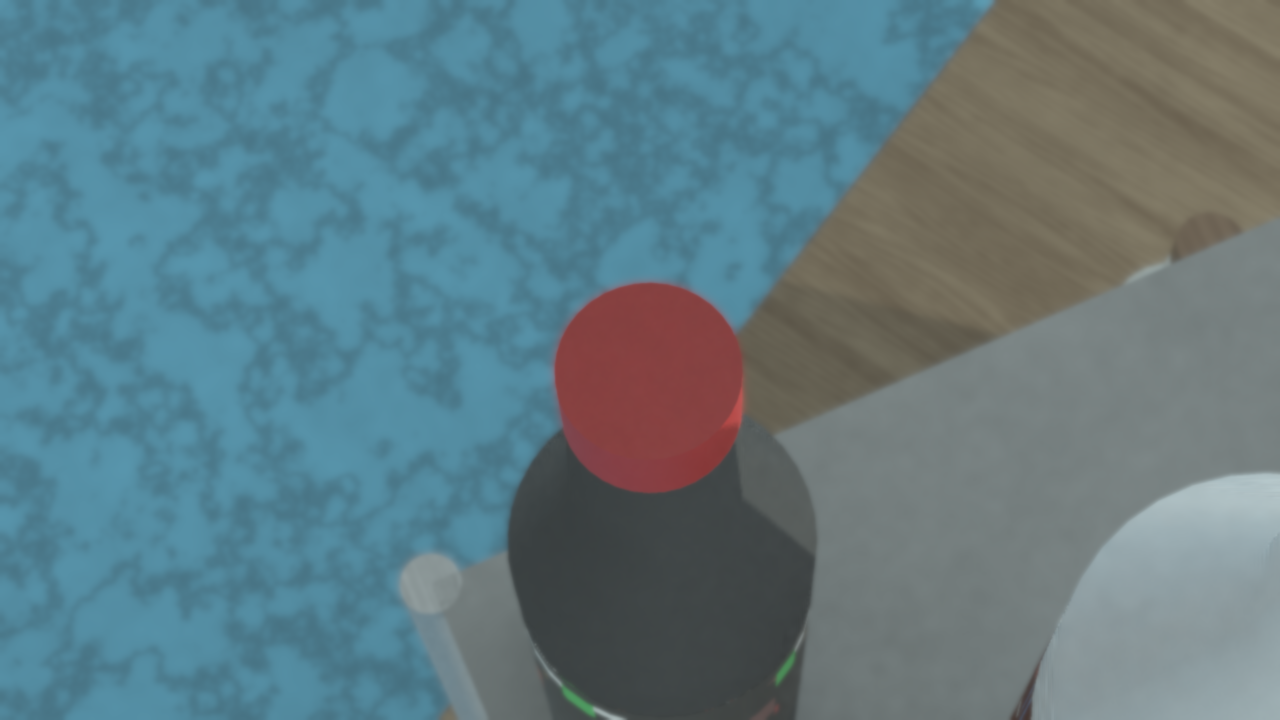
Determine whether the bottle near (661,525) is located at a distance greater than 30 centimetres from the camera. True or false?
true
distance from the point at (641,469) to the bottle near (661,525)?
3 centimetres
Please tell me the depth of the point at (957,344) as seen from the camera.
130 centimetres
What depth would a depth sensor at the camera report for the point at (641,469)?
39 centimetres
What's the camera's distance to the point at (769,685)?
50 centimetres
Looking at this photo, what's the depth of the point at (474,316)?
228 centimetres
